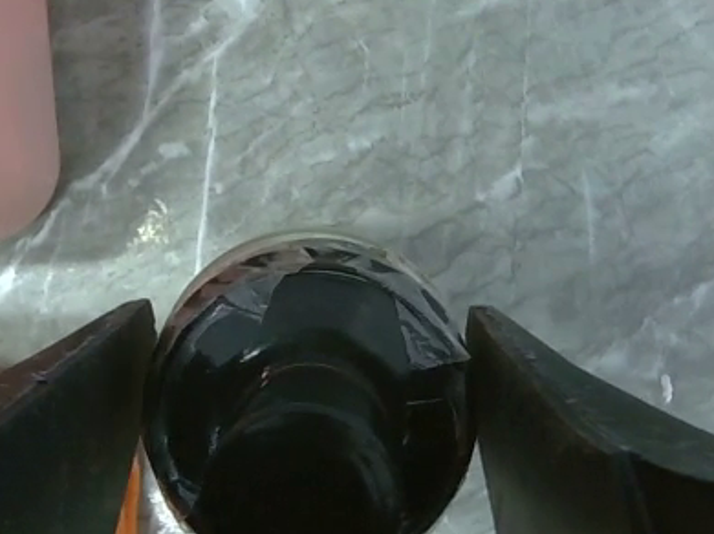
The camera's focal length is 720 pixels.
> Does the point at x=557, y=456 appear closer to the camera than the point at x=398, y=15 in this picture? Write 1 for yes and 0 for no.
1
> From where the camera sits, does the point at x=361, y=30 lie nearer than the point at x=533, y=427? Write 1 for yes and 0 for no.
0
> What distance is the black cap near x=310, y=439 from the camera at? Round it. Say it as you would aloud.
Four inches.
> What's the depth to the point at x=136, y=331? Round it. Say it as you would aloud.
Five inches.
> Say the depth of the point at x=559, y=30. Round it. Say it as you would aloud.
Nine inches.
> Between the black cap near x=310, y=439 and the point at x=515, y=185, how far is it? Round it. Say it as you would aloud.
Six inches.
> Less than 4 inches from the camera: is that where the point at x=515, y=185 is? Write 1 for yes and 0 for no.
0
